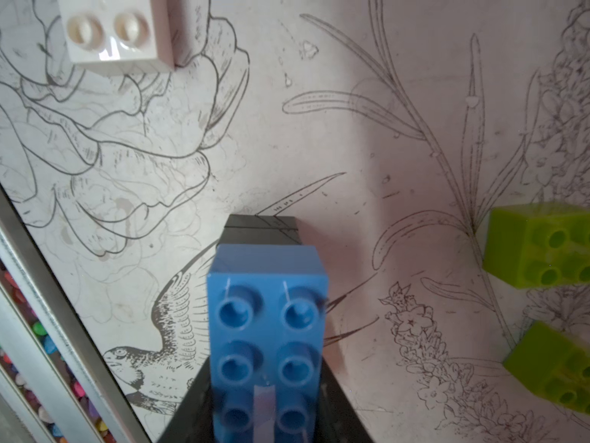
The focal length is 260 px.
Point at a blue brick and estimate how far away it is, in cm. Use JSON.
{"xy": [266, 281], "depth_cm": 6.6}
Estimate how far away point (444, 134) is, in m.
0.116
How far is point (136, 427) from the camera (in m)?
0.164
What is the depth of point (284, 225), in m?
0.116
